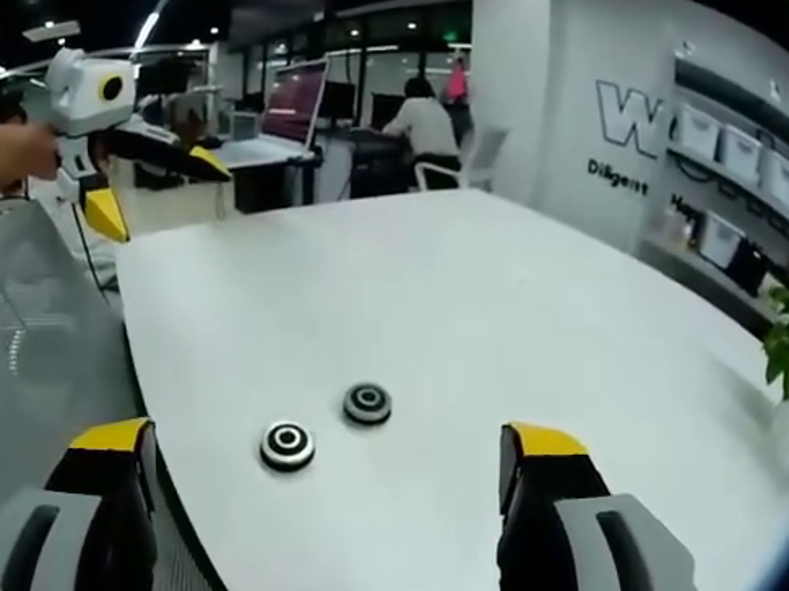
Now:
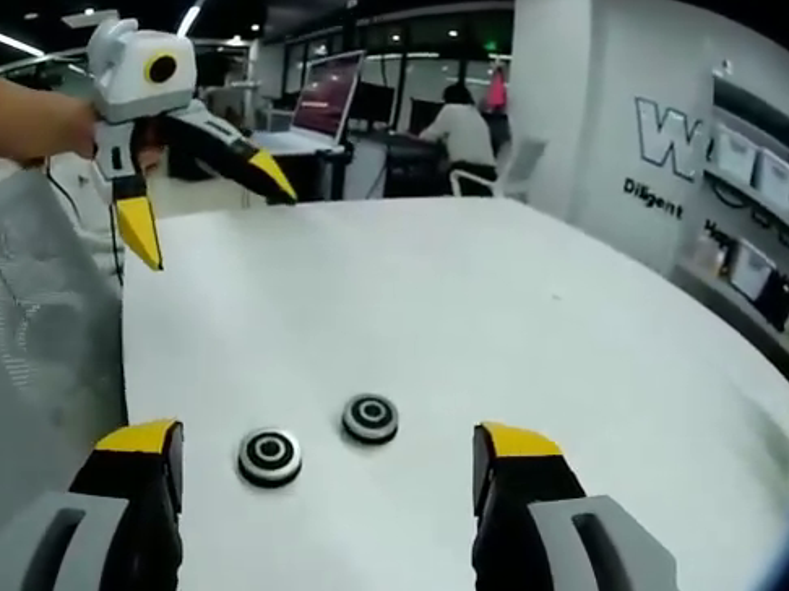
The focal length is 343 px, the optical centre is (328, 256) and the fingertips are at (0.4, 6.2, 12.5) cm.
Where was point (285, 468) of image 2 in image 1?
[301, 454]
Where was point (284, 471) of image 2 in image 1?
[300, 456]
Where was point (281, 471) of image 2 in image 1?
[298, 456]
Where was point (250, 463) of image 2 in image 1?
[271, 451]
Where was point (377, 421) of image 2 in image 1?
[373, 405]
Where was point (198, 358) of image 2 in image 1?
[204, 362]
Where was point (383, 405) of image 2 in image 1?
[378, 391]
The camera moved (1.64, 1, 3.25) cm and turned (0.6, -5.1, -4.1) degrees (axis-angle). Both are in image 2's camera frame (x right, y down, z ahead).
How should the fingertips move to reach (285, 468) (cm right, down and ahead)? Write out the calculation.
Match in image 1: (301, 454)
Lens distortion: significant, but it mostly cancels in the depth
Without the rotation = (301, 454) rotated by (-0.6, 5.1, 4.1) degrees = (317, 456)
Disparity in x = 317 - 285 = 32 px
Pixels from centre = 317 - 328 = -11 px
Depth = (focal length × move right - pixels from centre × move ahead) / disparity = (343 × 1.64 - (-11) × 3.25) / 32 = (562.52 - (-35.75)) / 32 = 598.27 / 32 = 18.7 cm
Right of the camera ≈ -2.7 cm
Down from the camera ≈ 13.5 cm
Offset = (right, down, depth) - fingertips = (-2.7, 13.5, 18.7) - (0.4, 6.2, 12.5) = (-3.1, 7.3, 6.2) cm
Is that point where the fingertips would close? no
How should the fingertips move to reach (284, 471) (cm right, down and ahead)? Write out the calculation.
Match in image 1: (300, 456)
Lens distortion: significant, but it mostly cancels in the depth
Without the rotation = (300, 456) rotated by (-0.6, 5.1, 4.1) degrees = (316, 458)
Disparity in x = 316 - 284 = 32 px
Pixels from centre = 316 - 328 = -12 px
Depth = (focal length × move right - pixels from centre × move ahead) / disparity = (343 × 1.64 - (-12) × 3.25) / 32 = (562.52 - (-39)) / 32 = 601.52 / 32 = 18.8 cm
Right of the camera ≈ -2.8 cm
Down from the camera ≈ 13.8 cm
Offset = (right, down, depth) - fingertips = (-2.8, 13.8, 18.8) - (0.4, 6.2, 12.5) = (-3.2, 7.6, 6.3) cm
Is that point where the fingertips would close? no
